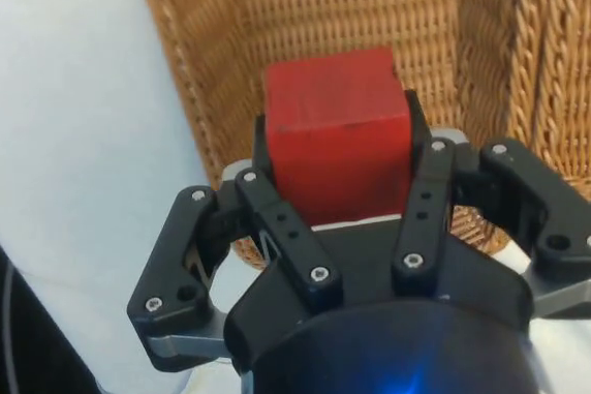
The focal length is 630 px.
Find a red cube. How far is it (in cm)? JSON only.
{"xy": [340, 130], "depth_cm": 18.2}
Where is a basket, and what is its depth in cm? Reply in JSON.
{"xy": [240, 20], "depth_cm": 38.8}
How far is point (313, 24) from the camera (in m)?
0.387
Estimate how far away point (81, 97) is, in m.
0.456
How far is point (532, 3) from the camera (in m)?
0.314
